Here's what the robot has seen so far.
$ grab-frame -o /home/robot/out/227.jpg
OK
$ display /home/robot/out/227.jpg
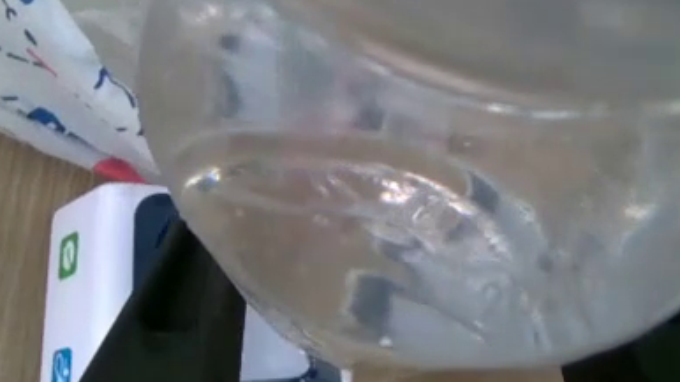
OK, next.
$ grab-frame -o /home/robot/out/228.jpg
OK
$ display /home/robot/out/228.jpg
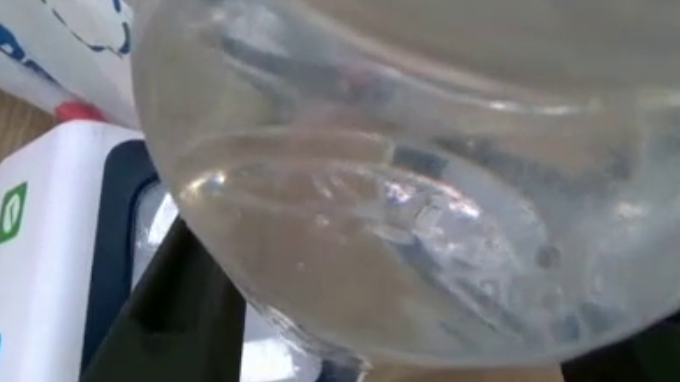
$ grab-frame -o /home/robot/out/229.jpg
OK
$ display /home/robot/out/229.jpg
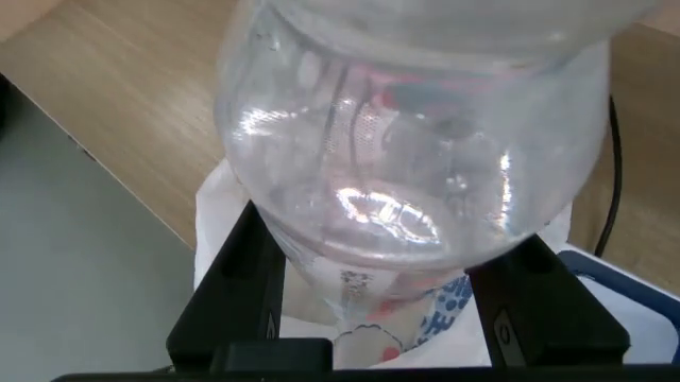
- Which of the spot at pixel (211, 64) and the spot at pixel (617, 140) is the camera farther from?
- the spot at pixel (211, 64)
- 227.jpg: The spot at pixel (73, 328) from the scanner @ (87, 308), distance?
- approx. 1.2 centimetres
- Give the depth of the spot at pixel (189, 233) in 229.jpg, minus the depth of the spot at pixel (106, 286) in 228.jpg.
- 16.1 centimetres
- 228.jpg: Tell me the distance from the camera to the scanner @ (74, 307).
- approx. 16.4 centimetres
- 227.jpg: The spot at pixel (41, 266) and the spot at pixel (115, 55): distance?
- approx. 11.2 centimetres
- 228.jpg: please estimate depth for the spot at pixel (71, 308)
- approx. 16.4 centimetres
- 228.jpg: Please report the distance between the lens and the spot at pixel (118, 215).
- approx. 17.7 centimetres
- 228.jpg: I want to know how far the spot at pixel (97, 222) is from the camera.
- approx. 17.4 centimetres
